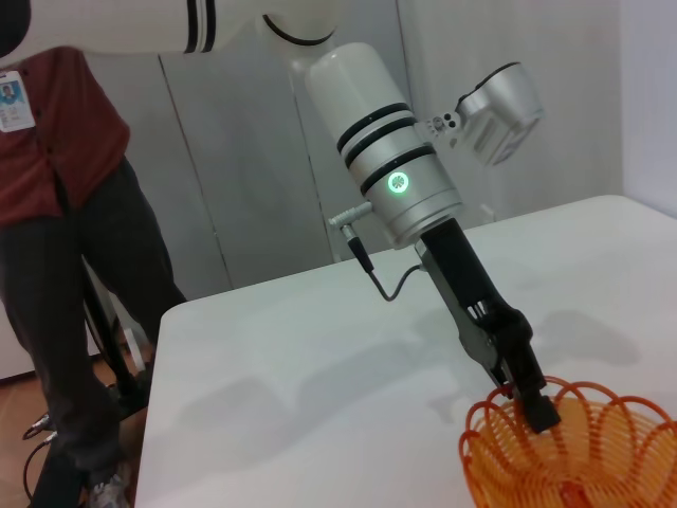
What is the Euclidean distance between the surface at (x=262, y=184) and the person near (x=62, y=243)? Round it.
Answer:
The distance is about 80 centimeters.
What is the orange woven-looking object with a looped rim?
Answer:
It is a basket.
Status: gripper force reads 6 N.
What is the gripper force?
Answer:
The gripper force is 6 N.
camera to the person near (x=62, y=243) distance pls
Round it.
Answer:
I'd estimate 130 centimeters.
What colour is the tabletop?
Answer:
The tabletop is white.
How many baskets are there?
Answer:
There is one basket.
